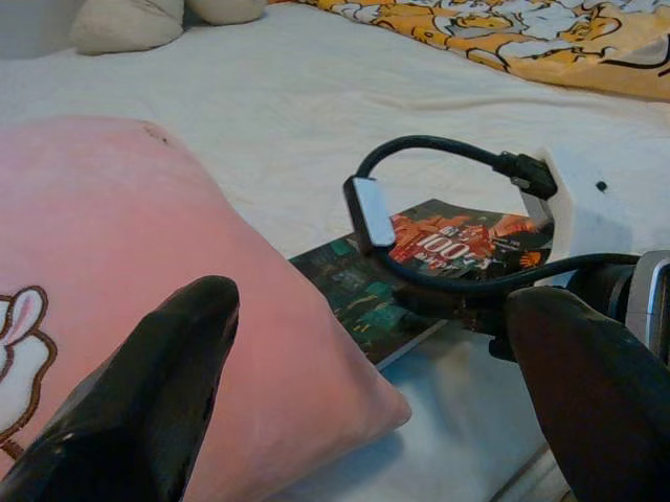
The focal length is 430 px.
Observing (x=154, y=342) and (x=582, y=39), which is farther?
(x=582, y=39)

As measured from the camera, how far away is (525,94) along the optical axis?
2.030 ft

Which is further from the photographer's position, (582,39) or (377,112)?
(582,39)

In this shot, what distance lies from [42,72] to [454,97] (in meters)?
0.810

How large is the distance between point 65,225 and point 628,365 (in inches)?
9.18

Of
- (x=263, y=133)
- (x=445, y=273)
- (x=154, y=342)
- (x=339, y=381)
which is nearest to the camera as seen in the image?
(x=154, y=342)

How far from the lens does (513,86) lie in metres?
0.644

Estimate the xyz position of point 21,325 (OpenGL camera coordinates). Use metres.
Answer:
(-0.126, -0.029, -0.168)

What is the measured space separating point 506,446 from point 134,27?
1045mm

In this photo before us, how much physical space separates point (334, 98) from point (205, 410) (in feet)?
2.106

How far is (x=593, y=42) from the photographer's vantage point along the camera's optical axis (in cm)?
71.8

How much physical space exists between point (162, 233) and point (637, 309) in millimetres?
220

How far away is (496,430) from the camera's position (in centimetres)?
29.0

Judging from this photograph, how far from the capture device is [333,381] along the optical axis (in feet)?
0.678

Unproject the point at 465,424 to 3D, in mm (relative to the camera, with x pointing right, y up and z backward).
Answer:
(86, -116, -286)

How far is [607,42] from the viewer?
2.317 feet

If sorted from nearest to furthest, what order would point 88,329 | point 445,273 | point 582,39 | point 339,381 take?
point 88,329, point 339,381, point 445,273, point 582,39

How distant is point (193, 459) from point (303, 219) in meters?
0.363

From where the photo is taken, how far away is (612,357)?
0.220ft

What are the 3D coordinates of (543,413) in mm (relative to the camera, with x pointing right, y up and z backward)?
(41, -32, -84)

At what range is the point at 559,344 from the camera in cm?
7.9

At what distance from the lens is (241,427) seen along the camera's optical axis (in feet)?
0.572
